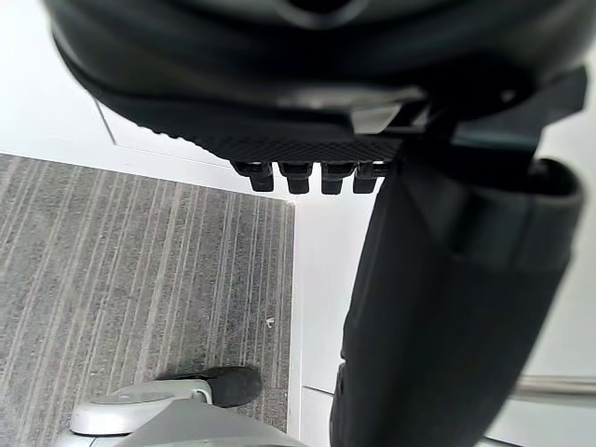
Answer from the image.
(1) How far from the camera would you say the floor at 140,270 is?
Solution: 0.571 m
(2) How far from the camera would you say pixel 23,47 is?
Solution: 0.372 m
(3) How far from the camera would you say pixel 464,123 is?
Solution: 0.048 m
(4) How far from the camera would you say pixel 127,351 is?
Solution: 0.517 m
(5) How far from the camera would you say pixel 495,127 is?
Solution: 0.047 m
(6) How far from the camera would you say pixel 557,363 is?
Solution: 0.132 m
